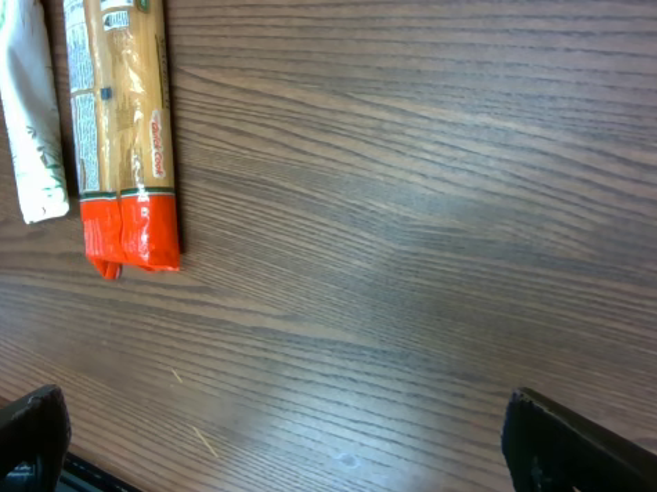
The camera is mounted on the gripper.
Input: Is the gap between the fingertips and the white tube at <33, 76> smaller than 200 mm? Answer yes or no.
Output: no
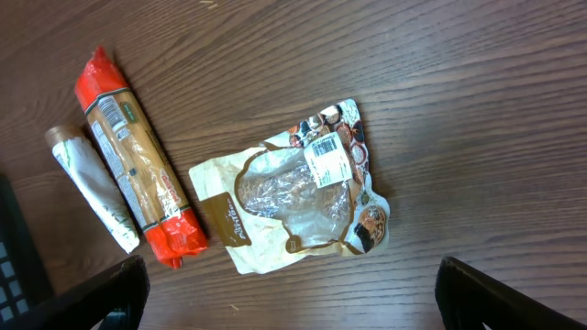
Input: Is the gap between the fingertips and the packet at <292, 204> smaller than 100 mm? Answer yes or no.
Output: no
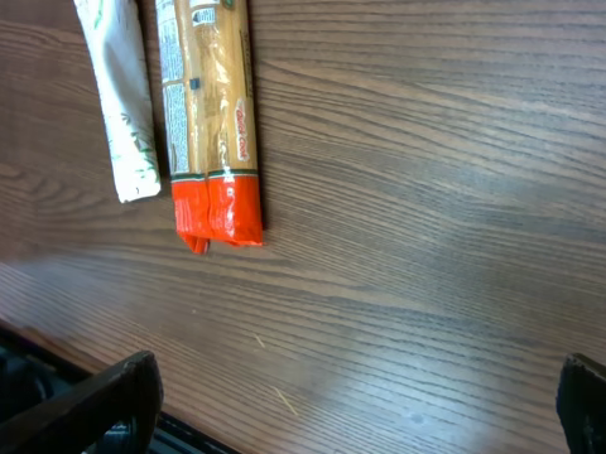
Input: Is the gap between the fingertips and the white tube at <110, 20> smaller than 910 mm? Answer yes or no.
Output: yes
